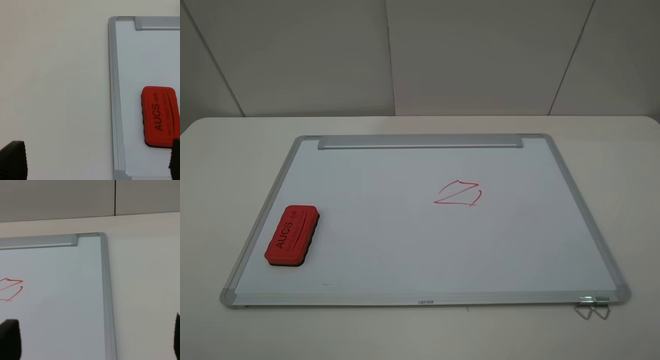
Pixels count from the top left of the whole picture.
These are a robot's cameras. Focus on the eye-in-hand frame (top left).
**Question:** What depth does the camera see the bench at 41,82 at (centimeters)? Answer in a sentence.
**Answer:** From where the picture was taken, the bench at 41,82 is about 44.9 cm away.

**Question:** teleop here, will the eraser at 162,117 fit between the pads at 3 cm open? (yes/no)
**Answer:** no

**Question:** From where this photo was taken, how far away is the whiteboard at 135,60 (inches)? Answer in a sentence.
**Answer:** Looking through the camera, the whiteboard at 135,60 is about 19.0 in away.

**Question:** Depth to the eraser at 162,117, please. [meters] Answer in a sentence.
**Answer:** The z-distance from the camera to the eraser at 162,117 is 0.370 m.

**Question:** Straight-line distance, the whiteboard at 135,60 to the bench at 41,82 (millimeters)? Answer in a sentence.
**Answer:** The Euclidean distance from the whiteboard at 135,60 to the bench at 41,82 measures 201 mm.

